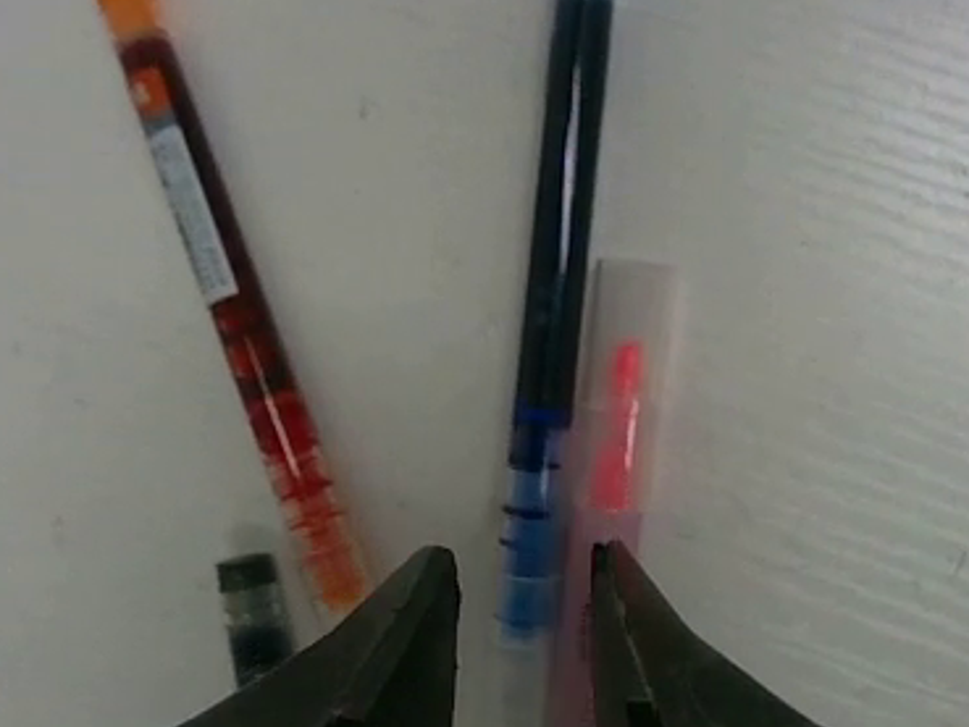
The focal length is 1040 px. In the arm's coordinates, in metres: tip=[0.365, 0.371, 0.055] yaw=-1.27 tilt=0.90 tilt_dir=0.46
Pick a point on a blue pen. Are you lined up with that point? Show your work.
Blue pen: pixel (534, 518)
Going straight down, the gripper lands at: (546, 555)
Gap right in the image ≈ -0.001 m
Gap up in the image ≈ 0.006 m
Image right, in the arm's axes = (cos(yaw), sin(yaw)) = (cos(-1.27), sin(-1.27)) = (0.296, -0.955)
Image up, in the arm's axes = (-sin(yaw), cos(yaw)) = (0.955, 0.296)
Move = gap right × image right + gap up × image up = -0.001 × (0.296, -0.955) + 0.006 × (0.955, 0.296) = (0.005, 0.003) m
New position = tip + move = (0.365, 0.371) + (0.005, 0.003) = (0.370, 0.374) m
Distance to move = √(0.005² + 0.003²) = 0.006 m
Lined up (within 0.02 m)? 0.006 < 0.02, so yes
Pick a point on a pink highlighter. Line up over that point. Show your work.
Pink highlighter: pixel (634, 292)
Going straight down, the gripper lands at: (546, 555)
Gap right in the image ≈ 0.015 m
Gap up in the image ≈ 0.041 m
Image right, in the arm's axes = (cos(yaw), sin(yaw)) = (cos(-1.27), sin(-1.27)) = (0.296, -0.955)
Image up, in the arm's axes = (-sin(yaw), cos(yaw)) = (0.955, 0.296)
Move = gap right × image right + gap up × image up = 0.015 × (0.296, -0.955) + 0.041 × (0.955, 0.296) = (0.044, -0.002) m
New position = tip + move = (0.365, 0.371) + (0.044, -0.002) = (0.409, 0.369) m
Distance to move = √(0.044² + (-0.002)²) = 0.044 m
Lined up to begin with (within 0.02 m)? 0.044 ≥ 0.02, so no
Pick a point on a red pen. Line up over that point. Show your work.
Red pen: pixel (329, 549)
Going straight down, the gripper lands at: (546, 555)
Gap right in the image ≈ -0.036 m
Gap up in the image ≈ 0.001 m
Image right, in the arm's axes = (cos(yaw), sin(yaw)) = (cos(-1.27), sin(-1.27)) = (0.296, -0.955)
Image up, in the arm's axes = (-sin(yaw), cos(yaw)) = (0.955, 0.296)
Move = gap right × image right + gap up × image up = -0.036 × (0.296, -0.955) + 0.001 × (0.955, 0.296) = (-0.010, 0.035) m
New position = tip + move = (0.365, 0.371) + (-0.010, 0.035) = (0.355, 0.406) m
Distance to move = √((-0.010)² + 0.035²) = 0.036 m
Lined up to begin with (within 0.02 m)? 0.036 ≥ 0.02, so no
